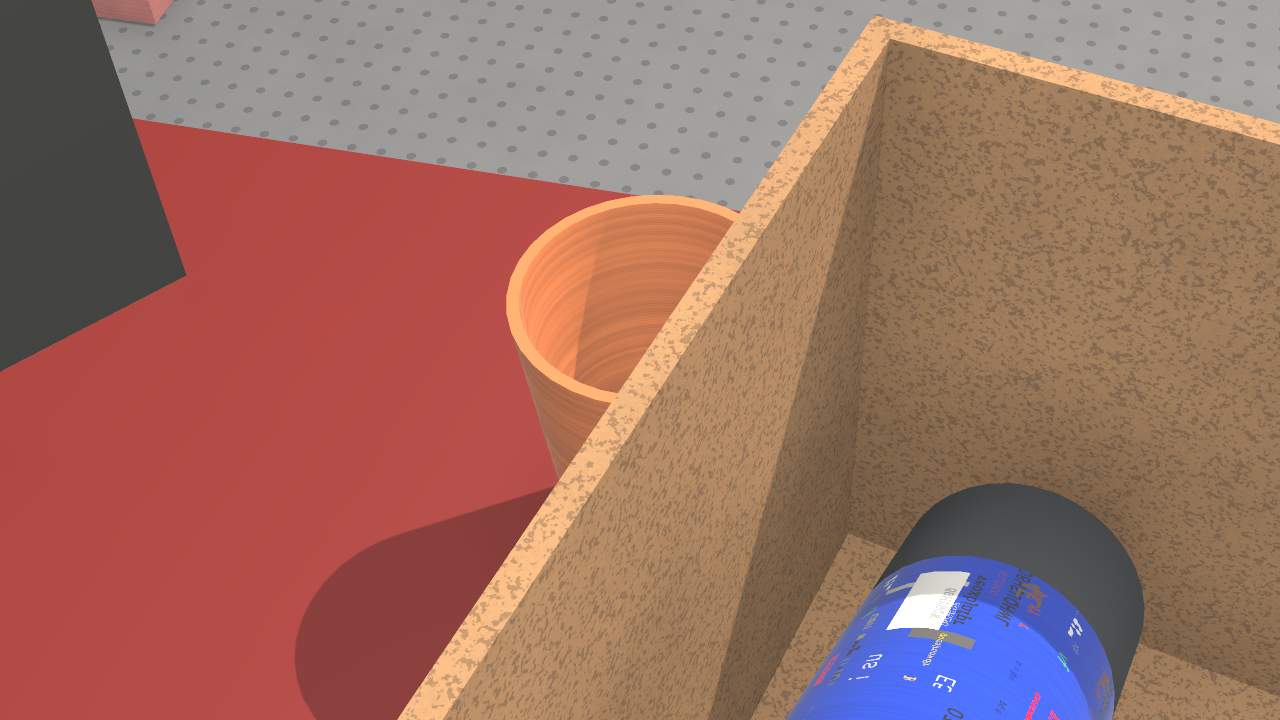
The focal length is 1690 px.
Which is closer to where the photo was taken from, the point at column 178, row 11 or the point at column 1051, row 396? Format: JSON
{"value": "point at column 1051, row 396"}

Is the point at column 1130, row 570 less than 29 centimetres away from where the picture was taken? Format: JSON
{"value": false}

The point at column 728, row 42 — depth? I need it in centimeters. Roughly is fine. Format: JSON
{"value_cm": 164}

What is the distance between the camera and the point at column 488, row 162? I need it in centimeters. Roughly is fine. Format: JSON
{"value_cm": 154}

